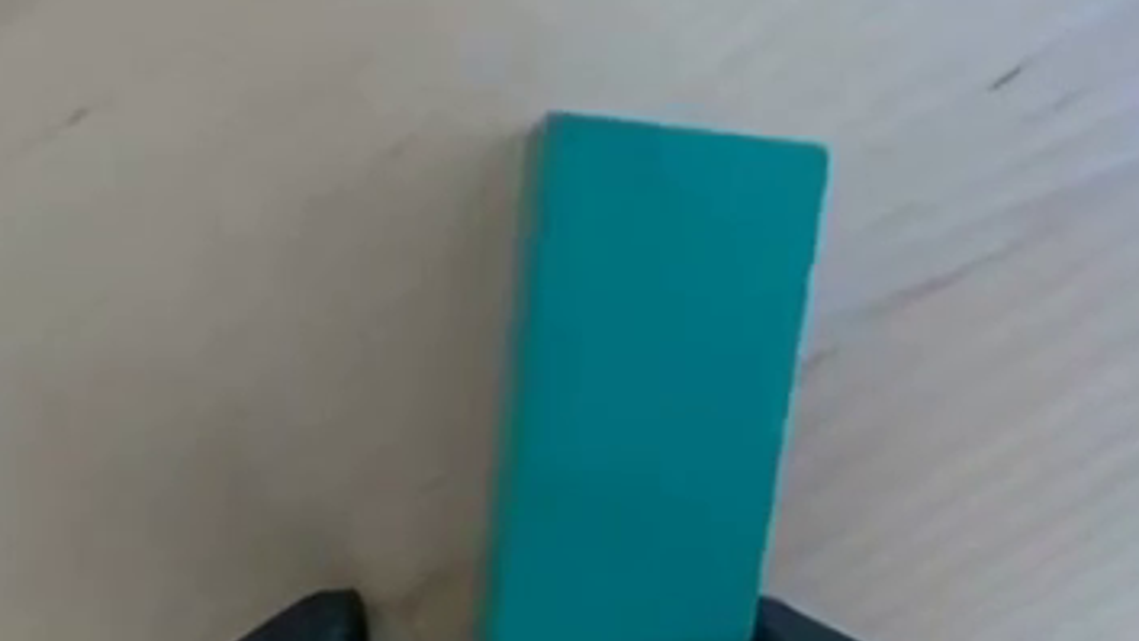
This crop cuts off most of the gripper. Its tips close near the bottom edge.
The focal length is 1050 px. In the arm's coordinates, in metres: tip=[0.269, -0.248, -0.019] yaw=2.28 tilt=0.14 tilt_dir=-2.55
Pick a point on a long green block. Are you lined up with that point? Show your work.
Long green block: at (641, 491)
Going straight down, the gripper lands at: (553, 629)
Offset right in the picture ≈ 0.006 m
Offset up in the picture ≈ 0.019 m
Picture right, in the arm's axes = (cos(yaw), sin(yaw)) = (cos(2.28), sin(2.28)) = (-0.651, 0.759)
Picture up, in the arm's axes = (-sin(yaw), cos(yaw)) = (-0.759, -0.651)
Move = offset right × picture right + offset up × picture up = 0.006 × (-0.651, 0.759) + 0.019 × (-0.759, -0.651) = (-0.018, -0.008) m
New position = tip + move = (0.269, -0.248) + (-0.018, -0.008) = (0.251, -0.256) m
Distance to move = √((-0.018)² + (-0.008)²) = 0.01970 m
Lined up (within 0.02 m)? 0.01970 < 0.02, so yes
